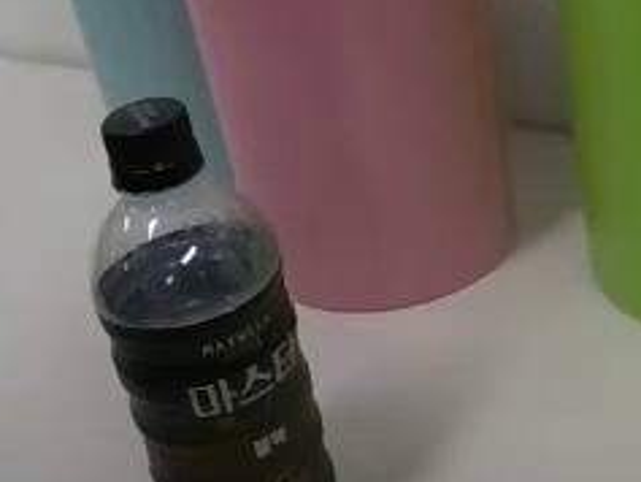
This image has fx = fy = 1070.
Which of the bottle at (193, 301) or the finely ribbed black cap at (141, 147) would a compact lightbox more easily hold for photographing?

the finely ribbed black cap

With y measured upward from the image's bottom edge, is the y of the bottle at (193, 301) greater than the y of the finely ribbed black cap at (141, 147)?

no

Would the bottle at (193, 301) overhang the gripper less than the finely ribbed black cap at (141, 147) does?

no

